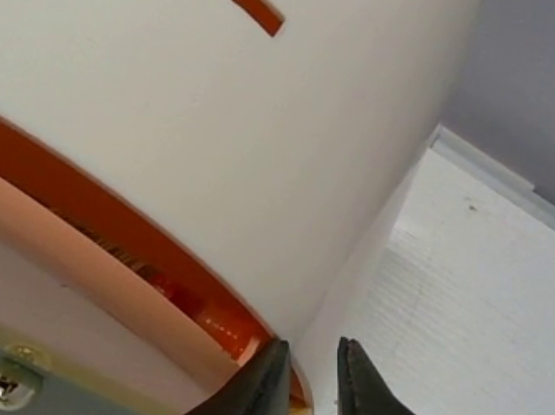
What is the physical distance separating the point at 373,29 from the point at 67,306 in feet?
0.328

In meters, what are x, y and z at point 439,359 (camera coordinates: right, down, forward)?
(0.093, 0.087, 0.363)

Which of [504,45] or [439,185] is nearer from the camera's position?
[504,45]

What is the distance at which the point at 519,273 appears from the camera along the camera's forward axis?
1.299 ft

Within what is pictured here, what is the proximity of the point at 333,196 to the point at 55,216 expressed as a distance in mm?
67

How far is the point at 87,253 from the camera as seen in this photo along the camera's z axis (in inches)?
4.83

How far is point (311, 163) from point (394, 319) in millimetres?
238

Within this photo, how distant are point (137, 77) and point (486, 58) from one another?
0.325 metres

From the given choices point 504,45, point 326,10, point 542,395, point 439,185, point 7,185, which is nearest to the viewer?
point 7,185

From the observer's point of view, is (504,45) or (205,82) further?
(504,45)

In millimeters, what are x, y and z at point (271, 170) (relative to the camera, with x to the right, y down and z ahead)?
(-1, -8, 146)

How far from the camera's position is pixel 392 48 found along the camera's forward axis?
17.5 cm

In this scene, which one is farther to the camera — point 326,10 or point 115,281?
point 326,10

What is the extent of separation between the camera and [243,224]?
0.140 metres

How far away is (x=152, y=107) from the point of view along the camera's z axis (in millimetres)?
131

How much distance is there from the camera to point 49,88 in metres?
0.121

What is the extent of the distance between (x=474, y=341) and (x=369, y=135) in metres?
0.241

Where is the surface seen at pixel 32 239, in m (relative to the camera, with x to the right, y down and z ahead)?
(-0.043, 0.006, 0.120)

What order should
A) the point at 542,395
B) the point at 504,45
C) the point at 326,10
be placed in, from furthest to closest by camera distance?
1. the point at 504,45
2. the point at 542,395
3. the point at 326,10

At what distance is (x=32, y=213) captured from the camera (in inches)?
4.65

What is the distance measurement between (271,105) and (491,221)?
0.301 metres

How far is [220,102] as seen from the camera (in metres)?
0.139

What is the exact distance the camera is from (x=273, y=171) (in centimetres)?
14.7
